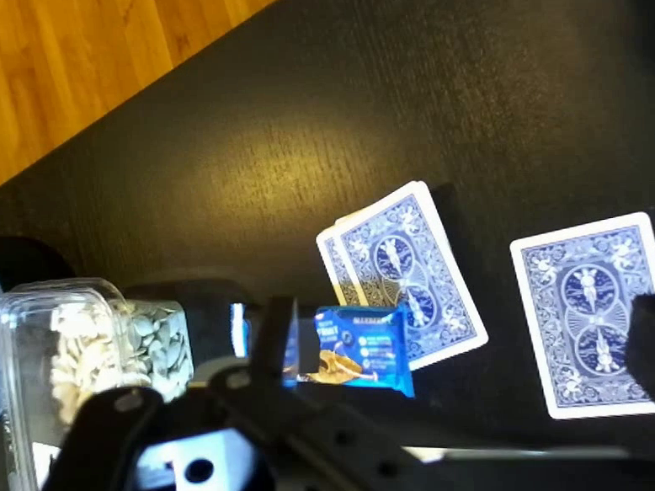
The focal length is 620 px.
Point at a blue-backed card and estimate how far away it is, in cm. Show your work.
Pixel: (587, 264)
Edge pixels: (578, 225), (621, 414)
Size in the image = √((621 − 578)² + (414 − 225)²) = 194 px
Real size ≈ 9.1 cm
Depth = focal length × real size / size in the image = 620 × 9.1 / 194 = 29.1 cm
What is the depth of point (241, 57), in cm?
39.6
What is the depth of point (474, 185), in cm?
31.8
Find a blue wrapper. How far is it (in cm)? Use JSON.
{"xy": [359, 332], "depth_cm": 34.2}
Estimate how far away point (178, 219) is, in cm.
43.7
